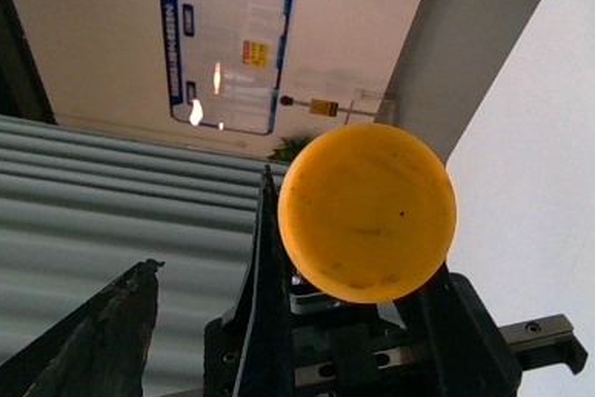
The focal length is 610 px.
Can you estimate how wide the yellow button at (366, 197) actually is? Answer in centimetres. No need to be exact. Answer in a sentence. The true width of the yellow button at (366, 197) is 4 centimetres.
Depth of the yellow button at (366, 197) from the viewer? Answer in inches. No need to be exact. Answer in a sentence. In this image, the depth of the yellow button at (366, 197) is roughly 5 inches.
